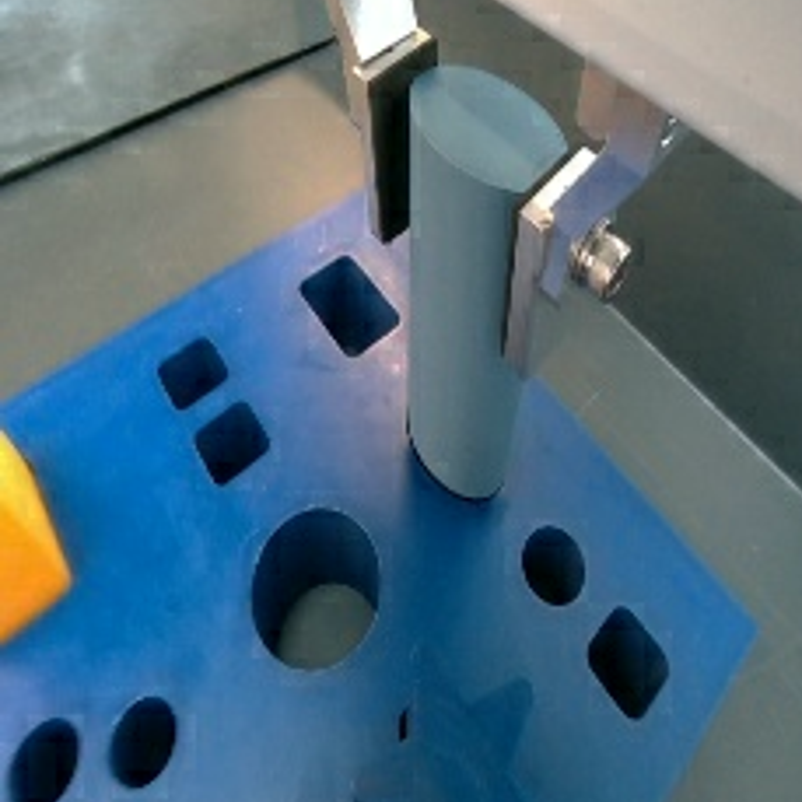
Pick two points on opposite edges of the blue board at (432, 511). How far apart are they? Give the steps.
Physical size ≈ 21.8 cm
Edge pixels: (54, 511), (656, 511)
Size in pixels = 656 − 54 = 602 px
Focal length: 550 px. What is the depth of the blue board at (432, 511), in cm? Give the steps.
Distance from the camera = focal length × physical size / size in pixels = 550 × 21.8 / 602 = 19.9 cm
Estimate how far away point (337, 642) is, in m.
0.220
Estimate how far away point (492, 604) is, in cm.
18.5
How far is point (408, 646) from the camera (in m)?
0.177
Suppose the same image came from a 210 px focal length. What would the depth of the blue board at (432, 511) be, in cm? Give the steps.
Distance from the camera = focal length × physical size / size in pixels = 210 × 21.8 / 602 = 7.6 cm
